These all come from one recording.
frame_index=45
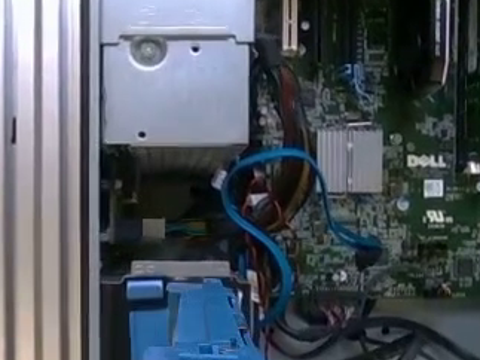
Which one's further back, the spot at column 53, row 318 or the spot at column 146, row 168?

the spot at column 53, row 318

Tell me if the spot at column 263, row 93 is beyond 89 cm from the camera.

nope

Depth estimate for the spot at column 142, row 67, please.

approximately 25.5 cm

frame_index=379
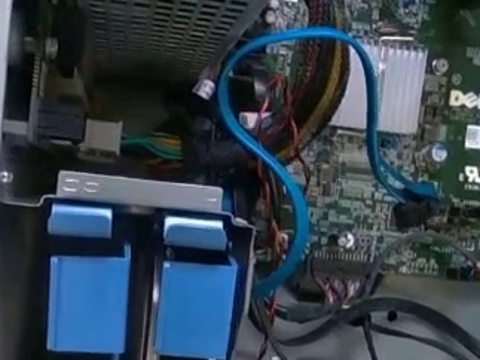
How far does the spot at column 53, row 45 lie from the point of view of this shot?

approximately 17.1 cm

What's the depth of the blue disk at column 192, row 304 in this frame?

approximately 15.7 cm

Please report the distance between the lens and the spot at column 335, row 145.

approximately 31.0 cm

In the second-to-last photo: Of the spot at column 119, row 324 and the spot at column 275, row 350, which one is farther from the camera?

the spot at column 275, row 350

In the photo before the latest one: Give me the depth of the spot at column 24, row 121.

approximately 40.8 cm

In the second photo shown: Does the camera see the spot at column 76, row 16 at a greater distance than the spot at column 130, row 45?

nope

